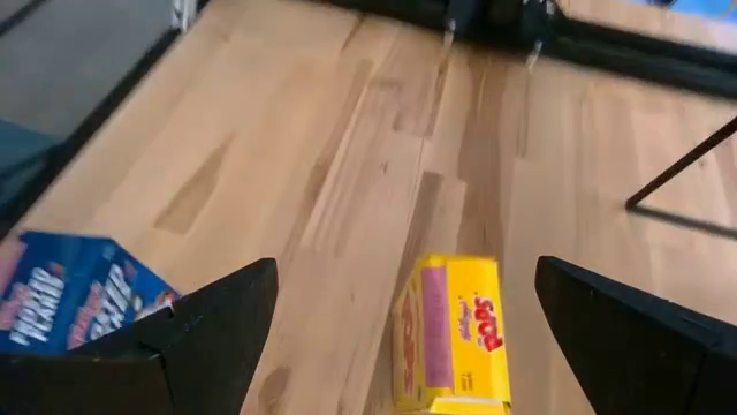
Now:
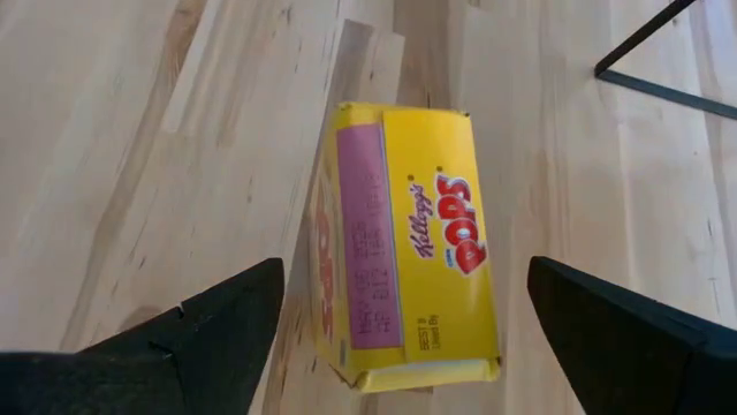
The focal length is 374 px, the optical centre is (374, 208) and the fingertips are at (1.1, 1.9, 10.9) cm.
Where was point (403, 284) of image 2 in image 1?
[453, 353]
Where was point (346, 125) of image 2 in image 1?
[427, 266]
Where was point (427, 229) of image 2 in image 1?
[468, 326]
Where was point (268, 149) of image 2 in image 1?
[367, 261]
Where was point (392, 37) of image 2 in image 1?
[457, 183]
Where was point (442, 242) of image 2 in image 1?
[476, 333]
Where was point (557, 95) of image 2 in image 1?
[591, 224]
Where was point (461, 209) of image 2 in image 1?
[487, 316]
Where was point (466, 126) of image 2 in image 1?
[494, 268]
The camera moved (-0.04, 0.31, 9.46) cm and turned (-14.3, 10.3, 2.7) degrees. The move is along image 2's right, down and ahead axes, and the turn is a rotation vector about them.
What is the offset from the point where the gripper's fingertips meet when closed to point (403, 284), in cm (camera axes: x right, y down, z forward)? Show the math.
In image 1: (453, 353)
Lens distortion: small, but there's too little parallax to triangulate reliably
Depth ~ 8.6 cm
Right of the camera = (x - centre x) * depth / focal length = (403 - 374) * 8.6 / 374 = 0.7 cm
Down from the camera = (y - centre y) * depth / focal length = (284 - 208) * 8.6 / 374 = 1.7 cm
Offset = (right, down, depth) - fingertips = (0.7, 1.7, 8.6) - (1.1, 1.9, 10.9) = (-0.4, -0.2, -2.3) cm
Between the fingers? yes
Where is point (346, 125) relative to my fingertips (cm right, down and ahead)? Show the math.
In image 1: (427, 266)
Lens distortion: small
With the camera's turn undone = (427, 266) rotated by (14.3, -10.3, -2.7) degrees = (359, 171)
Shift in y = 171 - 125 = 46 px
Pixels from centre = 171 - 208 = -37 px
Depth = (focal length * move down - pixels from centre * move ahead) / shift = (374 * 0.31 - (-37) * 9.46) / 46 = (115.94 - (-350.02)) / 46 = 465.96 / 46 = 10.1 cm
Right of the camera = (x - centre x) * depth / focal length = (346 - 374) * 10.1 / 374 = -0.8 cm
Down from the camera = (y - centre y) * depth / focal length = (125 - 208) * 10.1 / 374 = -2.2 cm
Offset = (right, down, depth) - fingertips = (-0.8, -2.2, 10.1) - (1.1, 1.9, 10.9) = (-1.9, -4.1, -0.8) cm
Between the fingers? no
